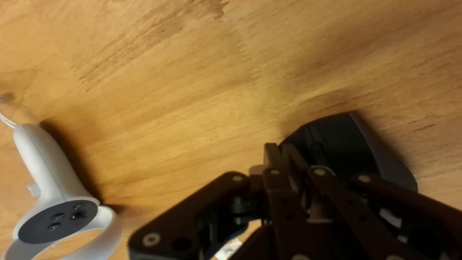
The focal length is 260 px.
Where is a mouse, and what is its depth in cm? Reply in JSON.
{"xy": [339, 144], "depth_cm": 15.9}
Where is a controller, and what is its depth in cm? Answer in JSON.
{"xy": [68, 213], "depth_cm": 25.3}
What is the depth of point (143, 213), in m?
0.270
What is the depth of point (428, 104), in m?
0.158
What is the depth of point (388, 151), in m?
0.169
